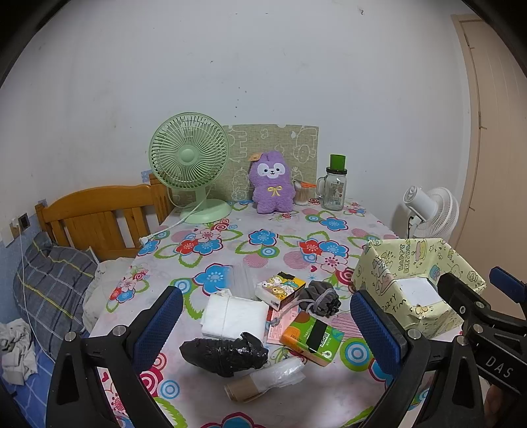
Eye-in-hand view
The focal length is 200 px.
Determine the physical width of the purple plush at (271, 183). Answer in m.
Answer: 0.126 m
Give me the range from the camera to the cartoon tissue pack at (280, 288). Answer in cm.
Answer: 30.5 cm
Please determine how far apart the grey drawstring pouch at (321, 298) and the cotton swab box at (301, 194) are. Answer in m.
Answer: 0.476 m
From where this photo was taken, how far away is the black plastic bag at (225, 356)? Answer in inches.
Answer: 7.7 in
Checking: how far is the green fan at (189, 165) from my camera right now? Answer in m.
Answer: 0.471 m
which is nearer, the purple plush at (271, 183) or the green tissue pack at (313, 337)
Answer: The green tissue pack
